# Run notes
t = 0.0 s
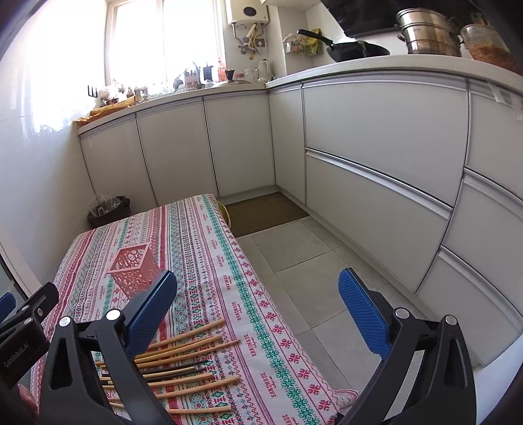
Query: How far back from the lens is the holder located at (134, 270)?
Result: Around 27 centimetres.
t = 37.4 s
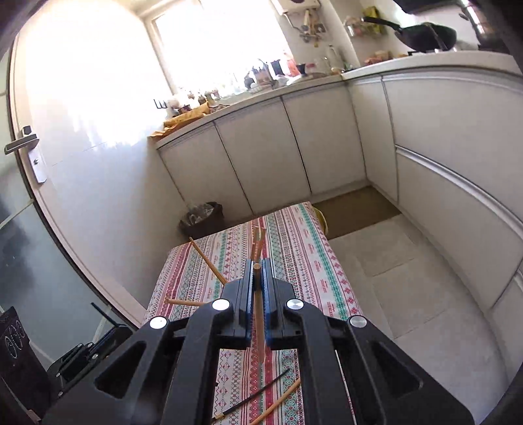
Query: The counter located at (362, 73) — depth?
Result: Around 67 centimetres.
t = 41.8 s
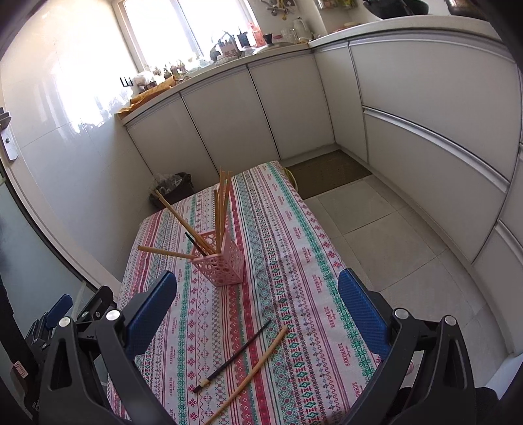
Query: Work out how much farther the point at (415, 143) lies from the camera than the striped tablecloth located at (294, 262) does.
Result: Around 14 centimetres.
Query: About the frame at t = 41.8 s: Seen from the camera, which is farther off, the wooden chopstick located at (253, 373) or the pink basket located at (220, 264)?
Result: The pink basket.
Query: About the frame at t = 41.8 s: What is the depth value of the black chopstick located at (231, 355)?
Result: Around 28 centimetres.
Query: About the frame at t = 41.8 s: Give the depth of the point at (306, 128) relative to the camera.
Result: Around 116 centimetres.
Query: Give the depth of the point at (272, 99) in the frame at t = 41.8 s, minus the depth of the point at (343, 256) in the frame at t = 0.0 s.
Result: 20 centimetres.
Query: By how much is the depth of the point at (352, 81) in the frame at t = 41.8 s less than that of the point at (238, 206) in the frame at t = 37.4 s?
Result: 57 centimetres.
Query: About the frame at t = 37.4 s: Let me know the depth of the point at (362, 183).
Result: Around 122 centimetres.
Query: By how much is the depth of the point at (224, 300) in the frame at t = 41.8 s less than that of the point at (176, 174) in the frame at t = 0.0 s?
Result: 73 centimetres.
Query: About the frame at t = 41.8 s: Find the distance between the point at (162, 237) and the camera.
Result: Around 60 centimetres.
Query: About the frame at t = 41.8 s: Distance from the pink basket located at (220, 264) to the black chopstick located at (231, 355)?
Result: Around 17 centimetres.
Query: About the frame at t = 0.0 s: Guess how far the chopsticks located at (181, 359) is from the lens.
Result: Around 22 centimetres.
